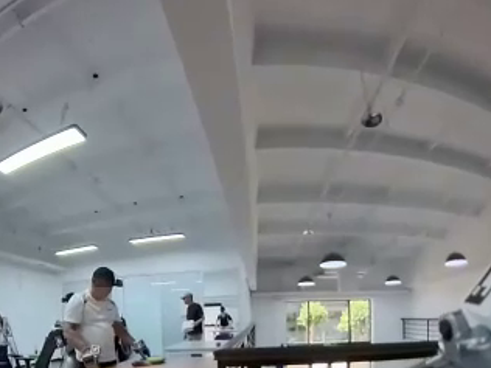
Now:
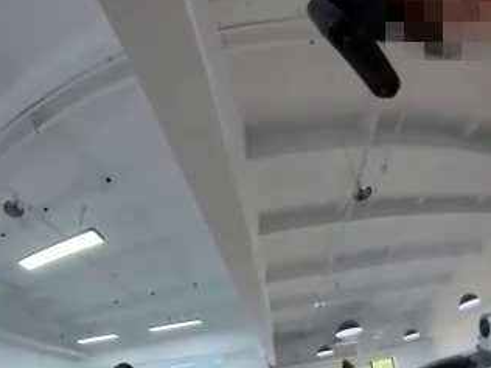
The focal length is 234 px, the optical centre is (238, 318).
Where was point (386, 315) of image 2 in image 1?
[372, 257]
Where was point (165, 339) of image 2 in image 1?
[146, 253]
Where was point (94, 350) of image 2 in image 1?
[72, 262]
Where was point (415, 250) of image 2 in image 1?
[414, 198]
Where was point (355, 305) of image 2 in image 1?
[343, 240]
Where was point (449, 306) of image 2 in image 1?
[436, 262]
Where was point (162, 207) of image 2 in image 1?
[152, 107]
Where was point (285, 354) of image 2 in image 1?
[267, 280]
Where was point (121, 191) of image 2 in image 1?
[110, 90]
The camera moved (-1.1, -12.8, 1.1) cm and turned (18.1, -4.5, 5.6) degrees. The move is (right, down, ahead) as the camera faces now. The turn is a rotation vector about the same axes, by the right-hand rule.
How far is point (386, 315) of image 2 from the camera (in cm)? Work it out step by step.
Match in image 1: (372, 257)
Lens distortion: too large to triangulate
Depth by eye ≈ 585.0 cm
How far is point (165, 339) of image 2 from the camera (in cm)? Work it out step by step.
Match in image 1: (146, 253)
Lens distortion: small
Corrected for the turn = (146, 253) rotated by (-18.1, 4.5, -5.6) degrees = (167, 337)
Parallax in x = 167 - 165 = 2 px, too small to triangulate
Depth by eye ≈ 572.0 cm
